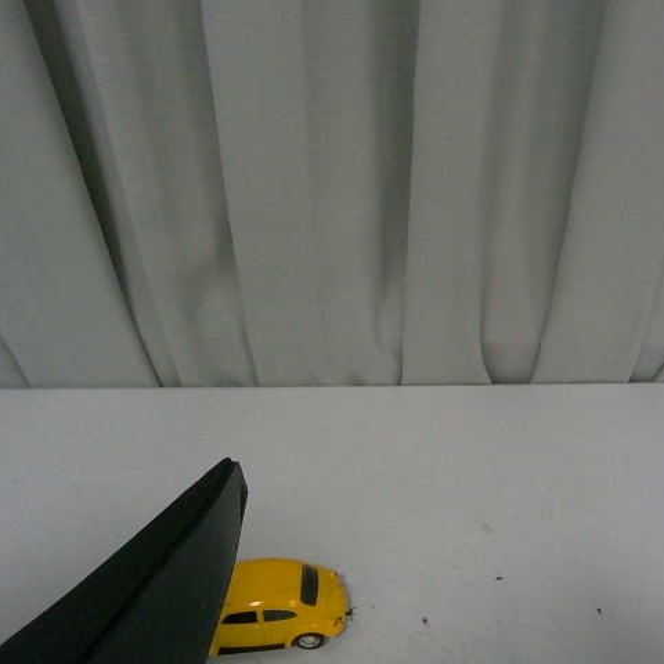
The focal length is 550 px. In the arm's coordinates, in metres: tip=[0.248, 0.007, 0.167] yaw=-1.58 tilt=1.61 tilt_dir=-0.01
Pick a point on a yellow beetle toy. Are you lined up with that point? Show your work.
Yellow beetle toy: pixel (275, 620)
Where the gripper would land if lowered vertically: below the image
Gap right in the image ≈ -0.083 m
Gap up in the image ≈ 0.125 m
Image right, in the arm's axes = (cos(yaw), sin(yaw)) = (cos(-1.58), sin(-1.58)) = (-0.009, -1.000)
Image up, in the arm's axes = (-sin(yaw), cos(yaw)) = (1.000, -0.009)
Move = gap right × image right + gap up × image up = -0.083 × (-0.009, -1.000) + 0.125 × (1.000, -0.009) = (0.126, 0.082) m
New position = tip + move = (0.248, 0.007) + (0.126, 0.082) = (0.374, 0.089) m
Length of the move = √(0.126² + 0.082²) = 0.150 m
Lined up (within 0.02 m)? 0.150 ≥ 0.02, so no
